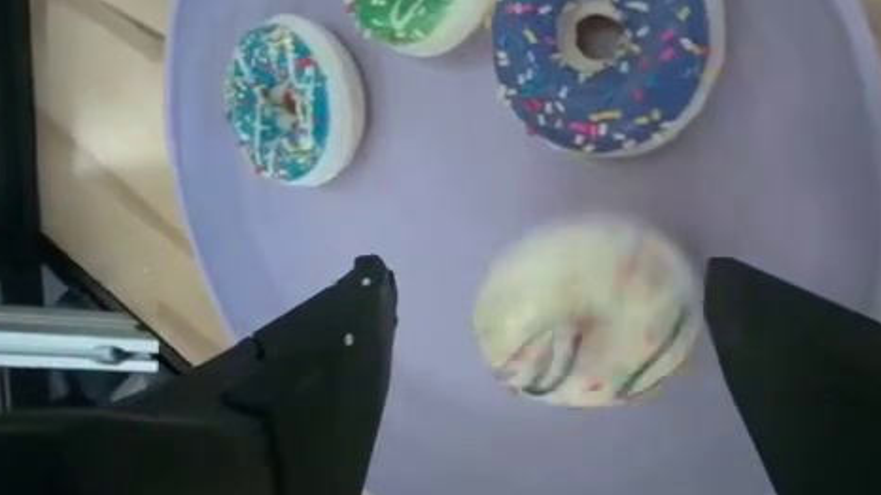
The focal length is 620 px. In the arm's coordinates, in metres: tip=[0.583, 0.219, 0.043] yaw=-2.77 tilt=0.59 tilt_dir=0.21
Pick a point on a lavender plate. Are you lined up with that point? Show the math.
Lavender plate: pixel (776, 210)
Where the gripper would land: (607, 239)
Error right in the picture ≈ 0.031 m
Error up in the picture ≈ 0.010 m
Picture right, in the arm's axes = (cos(yaw), sin(yaw)) = (cos(-2.77), sin(-2.77)) = (-0.932, -0.363)
Picture up, in the arm's axes = (-sin(yaw), cos(yaw)) = (0.363, -0.932)
Move = error right × picture right + error up × picture up = 0.031 × (-0.932, -0.363) + 0.010 × (0.363, -0.932) = (-0.025, -0.021) m
Target = tip + move = (0.583, 0.219) + (-0.025, -0.021) = (0.558, 0.198) m
Distance to move = √((-0.025)² + (-0.021)²) = 0.033 m
Lined up (within 0.02 m)? 0.033 ≥ 0.02, so no
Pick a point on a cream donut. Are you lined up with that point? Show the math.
Cream donut: pixel (587, 310)
Where the gripper would land: (607, 239)
Error right in the picture ≈ -0.002 m
Error up in the picture ≈ -0.015 m
Picture right, in the arm's axes = (cos(yaw), sin(yaw)) = (cos(-2.77), sin(-2.77)) = (-0.932, -0.363)
Picture up, in the arm's axes = (-sin(yaw), cos(yaw)) = (0.363, -0.932)
Move = error right × picture right + error up × picture up = -0.002 × (-0.932, -0.363) + (-0.015) × (0.363, -0.932) = (-0.004, 0.015) m
Target = tip + move = (0.583, 0.219) + (-0.004, 0.015) = (0.579, 0.234) m
Distance to move = √((-0.004)² + 0.015²) = 0.016 m
Lined up (within 0.02 m)? 0.016 < 0.02, so yes
